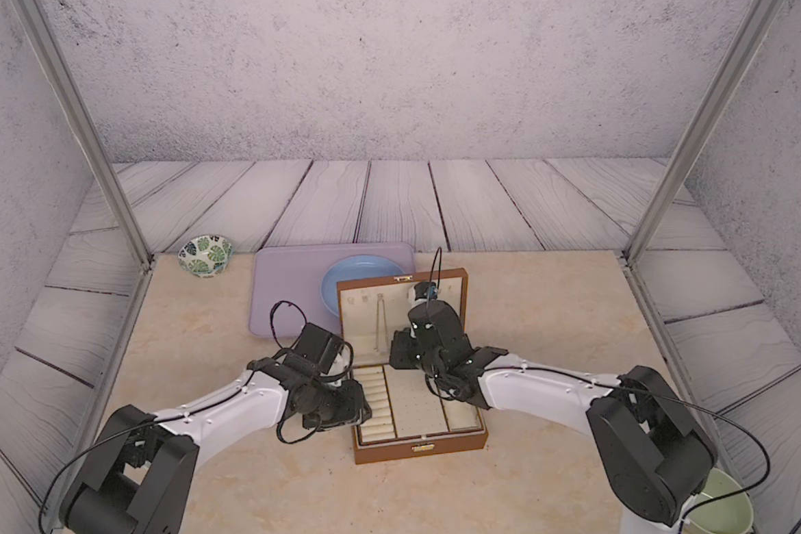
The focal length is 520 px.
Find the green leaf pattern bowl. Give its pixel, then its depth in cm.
(208, 255), 121.9 cm
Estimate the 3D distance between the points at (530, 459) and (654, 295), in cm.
56.4
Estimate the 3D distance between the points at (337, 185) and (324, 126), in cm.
14.0
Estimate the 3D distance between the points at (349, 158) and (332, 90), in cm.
14.9
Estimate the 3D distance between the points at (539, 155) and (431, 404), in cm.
56.1
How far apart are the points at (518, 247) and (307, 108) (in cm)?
60.7
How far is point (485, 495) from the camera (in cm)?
87.4
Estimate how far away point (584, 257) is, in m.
1.244
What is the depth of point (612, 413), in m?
0.503
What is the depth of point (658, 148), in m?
1.057
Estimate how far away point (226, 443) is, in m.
0.576
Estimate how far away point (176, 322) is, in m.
1.108
